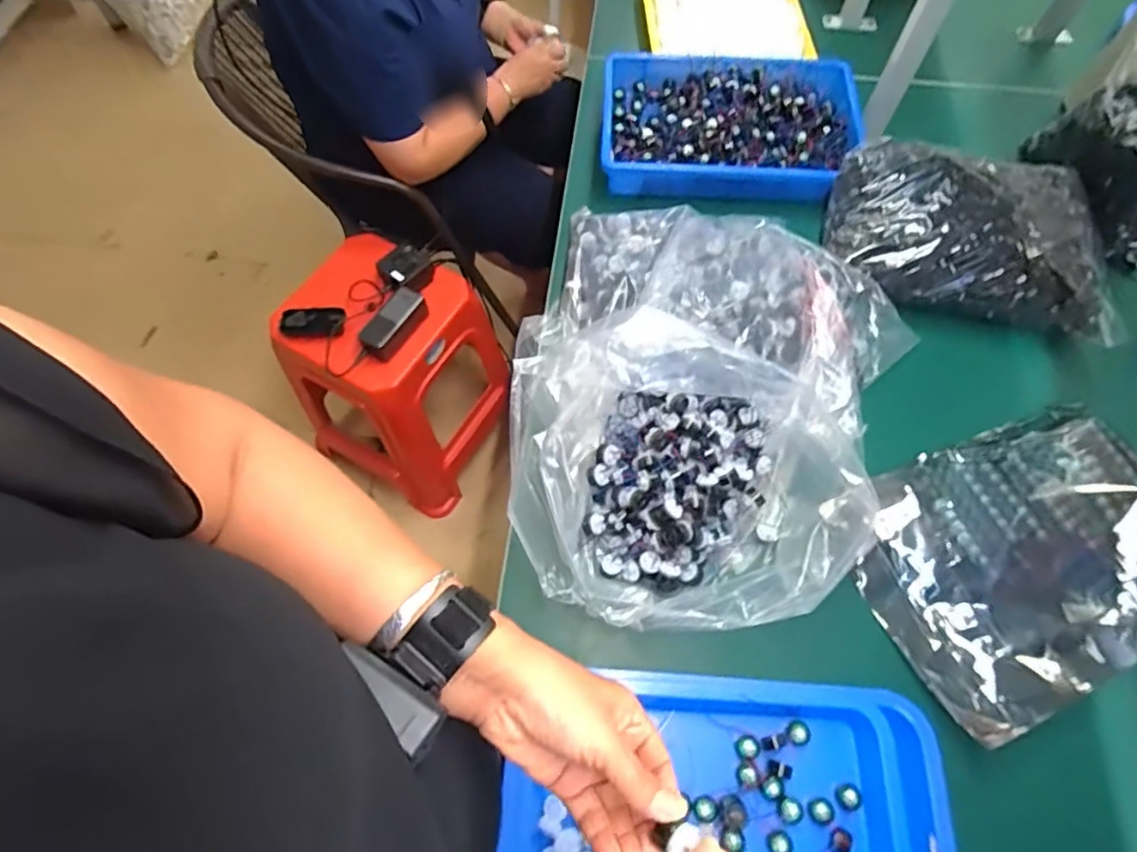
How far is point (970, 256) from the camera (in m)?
0.716
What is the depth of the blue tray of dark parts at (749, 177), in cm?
88.2
